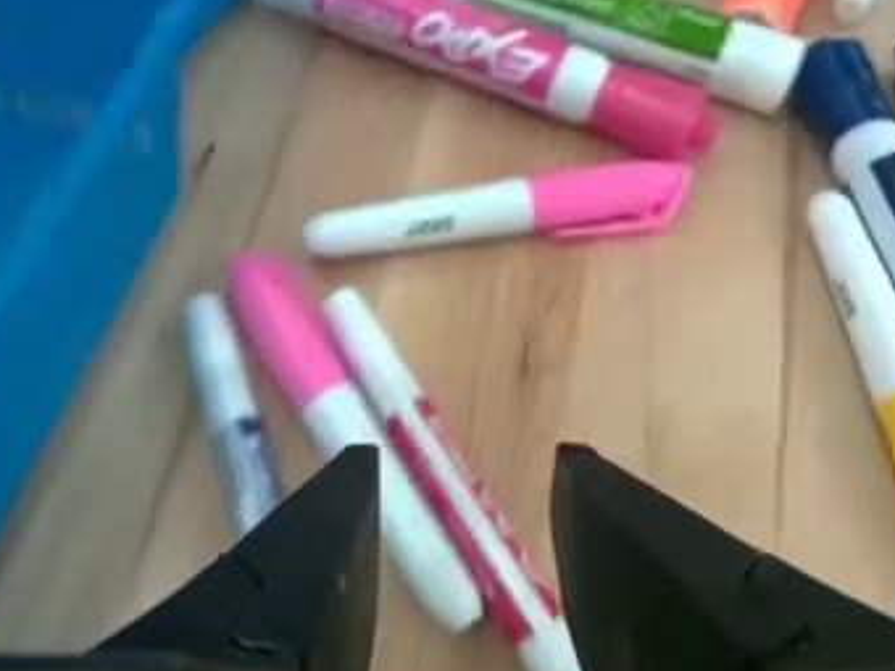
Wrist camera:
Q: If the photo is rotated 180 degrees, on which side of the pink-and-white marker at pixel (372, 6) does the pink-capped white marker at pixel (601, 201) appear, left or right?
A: Left
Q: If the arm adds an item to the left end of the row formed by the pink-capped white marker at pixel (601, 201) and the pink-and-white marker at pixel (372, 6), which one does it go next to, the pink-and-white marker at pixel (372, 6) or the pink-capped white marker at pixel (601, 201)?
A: The pink-and-white marker
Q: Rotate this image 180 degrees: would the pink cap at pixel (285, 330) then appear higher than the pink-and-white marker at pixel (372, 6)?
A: Yes
